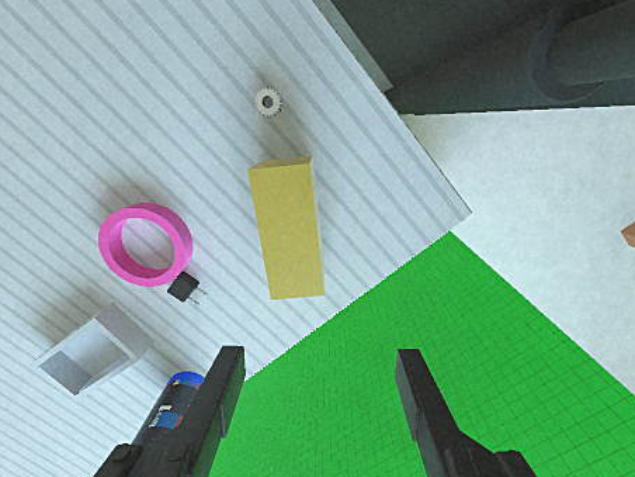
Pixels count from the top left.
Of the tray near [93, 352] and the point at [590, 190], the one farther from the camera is the point at [590, 190].
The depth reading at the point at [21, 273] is 40.8 cm.
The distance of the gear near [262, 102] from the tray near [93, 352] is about 41.5 cm.
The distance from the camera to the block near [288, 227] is 30.7 cm.
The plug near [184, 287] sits 38.9 cm from the camera.
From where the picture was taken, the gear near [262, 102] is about 31.0 cm away.
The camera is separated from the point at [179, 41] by 30.7 cm.
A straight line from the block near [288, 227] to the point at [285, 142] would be 10.0 cm long.
